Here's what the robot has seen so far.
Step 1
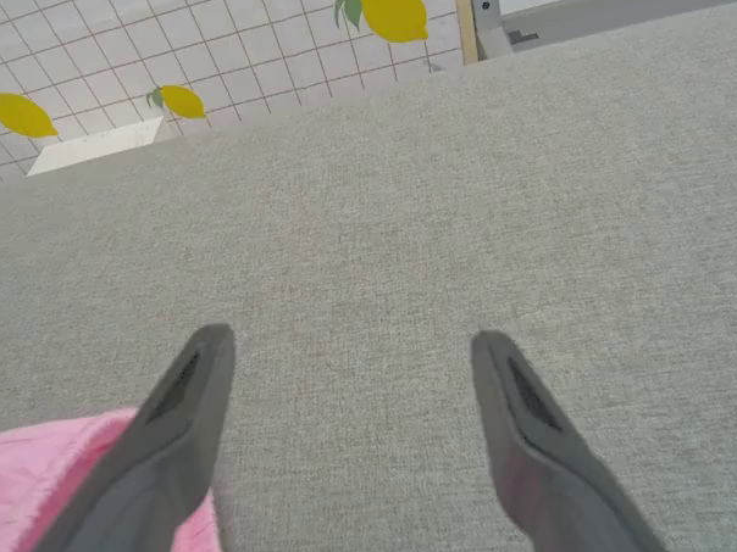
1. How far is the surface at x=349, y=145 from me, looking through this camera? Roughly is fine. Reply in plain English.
It's roughly 32 cm from the lens.
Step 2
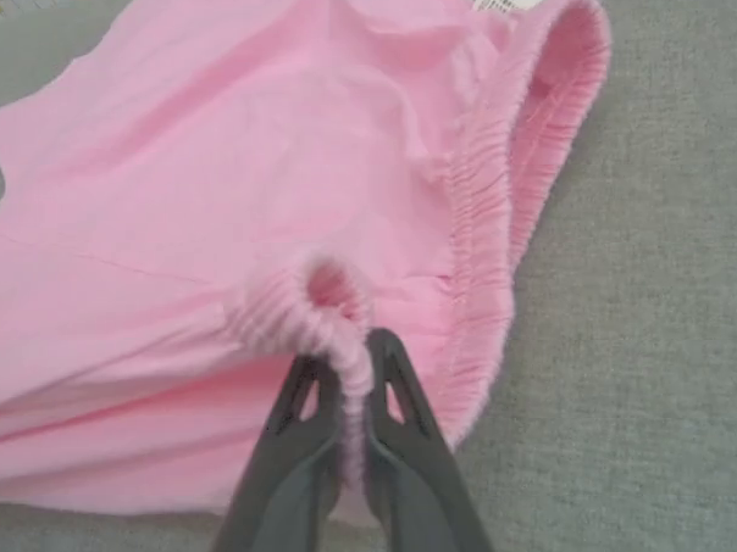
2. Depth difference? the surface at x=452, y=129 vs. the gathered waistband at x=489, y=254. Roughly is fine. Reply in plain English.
Roughly 4 cm farther from the camera.
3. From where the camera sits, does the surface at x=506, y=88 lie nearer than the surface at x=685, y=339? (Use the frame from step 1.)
no
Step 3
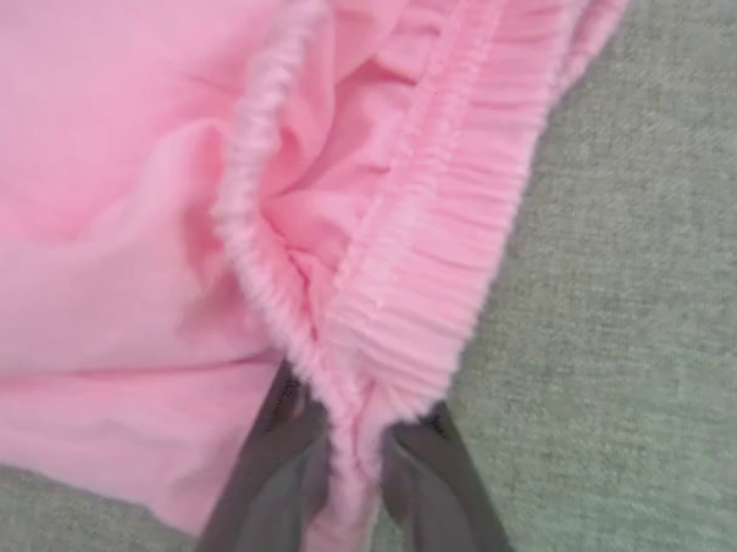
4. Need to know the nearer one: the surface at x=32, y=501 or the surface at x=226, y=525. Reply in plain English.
The nearer one is the surface at x=226, y=525.
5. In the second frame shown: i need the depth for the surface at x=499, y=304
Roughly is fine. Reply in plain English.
Maybe 15 cm.
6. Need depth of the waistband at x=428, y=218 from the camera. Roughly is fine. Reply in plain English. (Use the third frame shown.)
It's roughly 9 cm from the lens.
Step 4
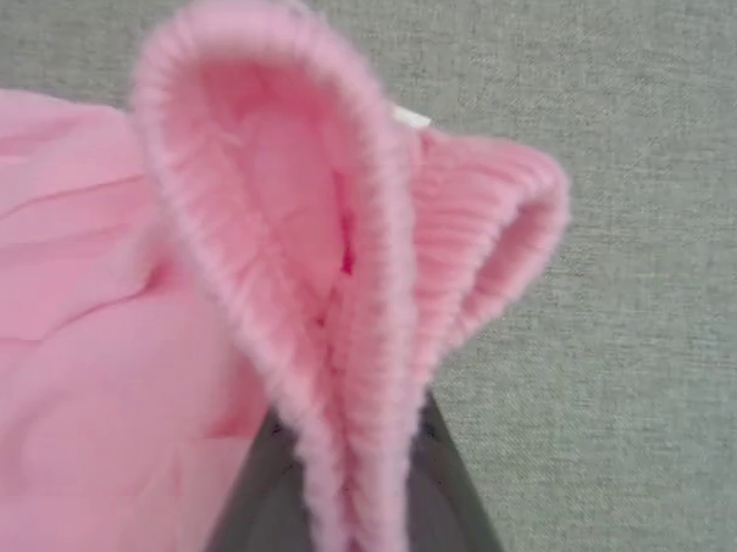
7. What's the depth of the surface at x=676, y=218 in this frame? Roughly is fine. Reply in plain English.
Maybe 16 cm.
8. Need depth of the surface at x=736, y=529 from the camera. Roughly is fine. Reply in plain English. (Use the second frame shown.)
13 cm.
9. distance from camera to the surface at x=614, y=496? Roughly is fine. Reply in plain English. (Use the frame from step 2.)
14 cm from the camera.
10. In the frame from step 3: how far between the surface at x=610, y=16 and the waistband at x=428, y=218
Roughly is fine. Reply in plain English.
Best guess: 5 cm.
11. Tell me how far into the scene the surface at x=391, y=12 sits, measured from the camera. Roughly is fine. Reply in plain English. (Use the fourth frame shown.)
The camera is 15 cm from the surface at x=391, y=12.
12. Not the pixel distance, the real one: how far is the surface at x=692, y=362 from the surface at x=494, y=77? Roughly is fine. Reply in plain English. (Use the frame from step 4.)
It's about 9 cm.
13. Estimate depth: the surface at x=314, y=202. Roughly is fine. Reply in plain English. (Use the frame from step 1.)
Depth: 28 cm.
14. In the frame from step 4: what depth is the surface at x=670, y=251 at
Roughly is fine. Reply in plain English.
Roughly 16 cm.
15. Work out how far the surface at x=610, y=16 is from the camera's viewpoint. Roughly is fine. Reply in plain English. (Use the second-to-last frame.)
I'd estimate 10 cm.
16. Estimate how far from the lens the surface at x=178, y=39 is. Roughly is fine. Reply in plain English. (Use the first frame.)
It's about 81 cm away.
